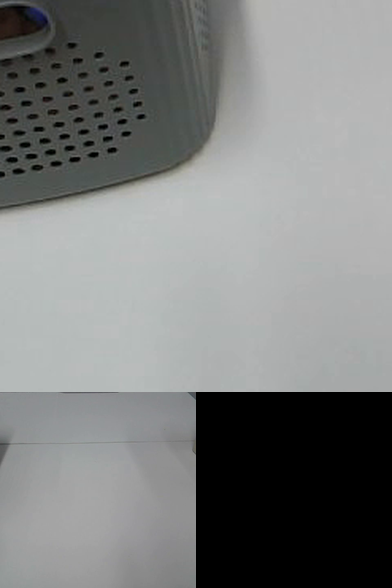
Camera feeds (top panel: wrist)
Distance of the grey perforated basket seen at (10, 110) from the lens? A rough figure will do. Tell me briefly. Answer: 390 millimeters, roughly.
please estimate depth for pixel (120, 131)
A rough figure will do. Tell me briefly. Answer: About 417 millimeters from the camera.
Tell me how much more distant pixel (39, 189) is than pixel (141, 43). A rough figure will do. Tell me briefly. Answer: Just about 76 millimeters.
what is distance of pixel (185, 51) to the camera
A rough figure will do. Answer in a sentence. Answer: The camera is 394 millimeters from pixel (185, 51).
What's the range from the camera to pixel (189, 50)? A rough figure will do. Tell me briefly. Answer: 400 millimeters from the camera.
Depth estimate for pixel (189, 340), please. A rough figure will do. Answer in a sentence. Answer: I'd estimate 400 millimeters.
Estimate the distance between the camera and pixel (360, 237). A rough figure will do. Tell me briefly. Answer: Close to 418 millimeters.
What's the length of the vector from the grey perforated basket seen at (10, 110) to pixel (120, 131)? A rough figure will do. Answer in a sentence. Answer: I get 58 millimeters.
